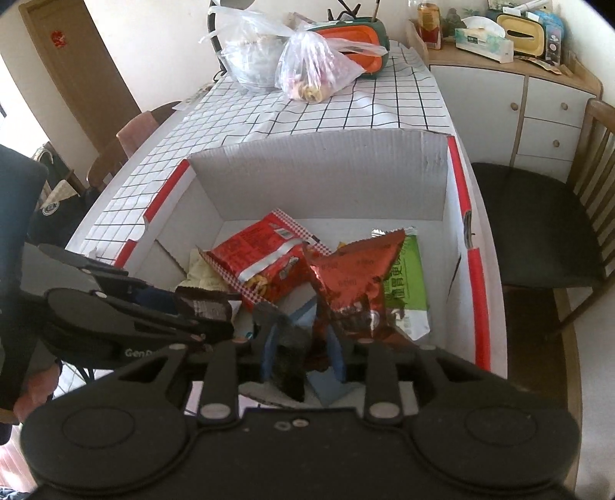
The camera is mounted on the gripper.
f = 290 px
Find the distance between the wooden chair at pixel 538,231 and the camera. In mm, please. Spell it out.
Answer:
Five hundred sixty-six millimetres.
Which has the larger distance to the camera, point 157,110 or the copper bag at pixel 354,277?
Answer:
Point 157,110.
Judging from the image, how far is the wooden chair at pixel 538,231 from point 133,254? In mm, please. Spell it out.
Answer:
Eight hundred fifty-four millimetres.
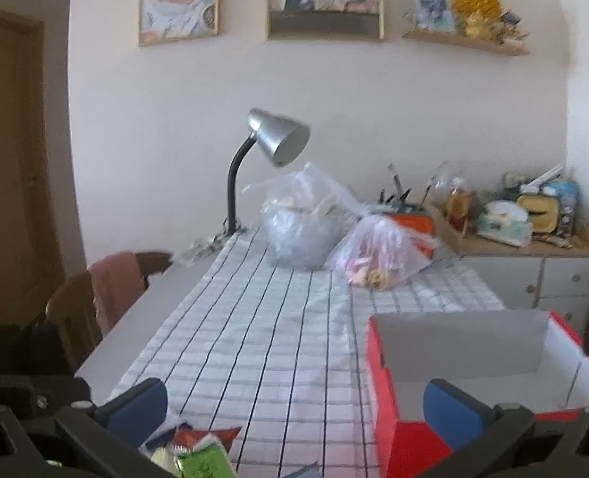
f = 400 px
Find the distance between point 486,263 and the camera. In mm, please. Spell it out.
Answer:
One thousand twenty-seven millimetres.
Which has the larger distance to the camera, the silver desk lamp at pixel 277,141 or the red box at pixel 481,369?
Answer:
The silver desk lamp.
Judging from the image, how far is the cluttered sideboard at pixel 529,247 from the silver desk lamp at pixel 277,141? In mm, please. Spell it out.
Answer:
Eight hundred nine millimetres.
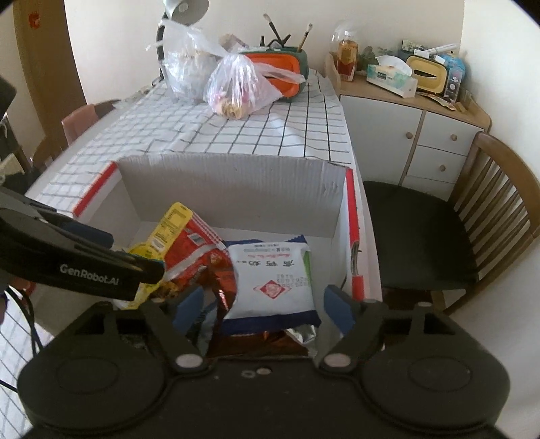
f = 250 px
Find the distance between the white cabinet at pixel 415,135 and the camera. In mm, please. Spell it out.
Answer:
Six hundred ninety millimetres.
Which has the larger distance to the camera, point 278,230 or the black seat at pixel 422,236?
Answer:
The black seat at pixel 422,236.
Judging from the image, how far is the white cabinet at pixel 415,135 from the black seat at pixel 422,236? In mm, please. Spell it out.
Answer:
Three hundred thirty-eight millimetres.
